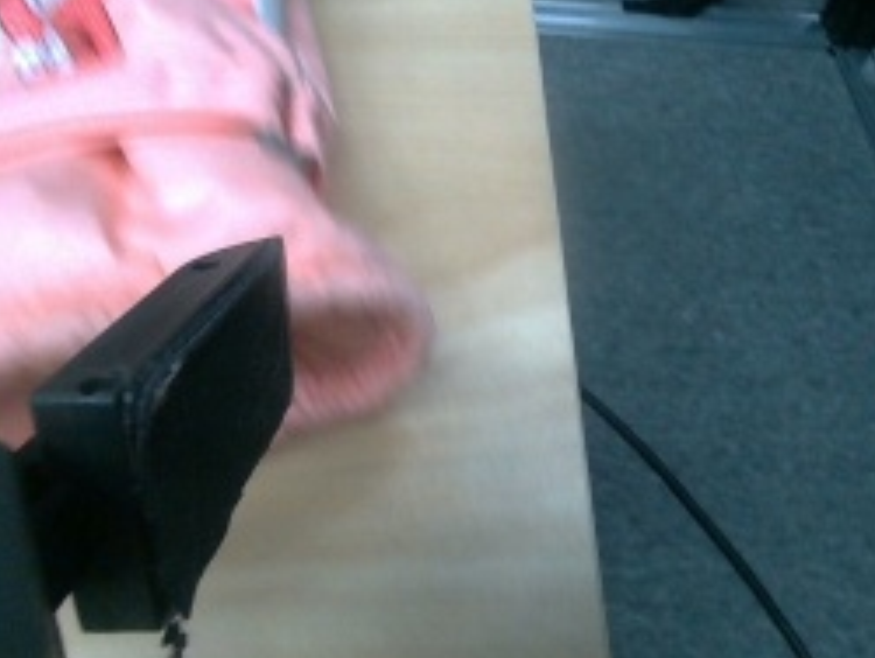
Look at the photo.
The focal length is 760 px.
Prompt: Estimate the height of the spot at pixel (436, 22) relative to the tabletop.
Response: About 0.0 inches

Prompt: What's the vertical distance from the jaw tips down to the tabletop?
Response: About 2.2 inches

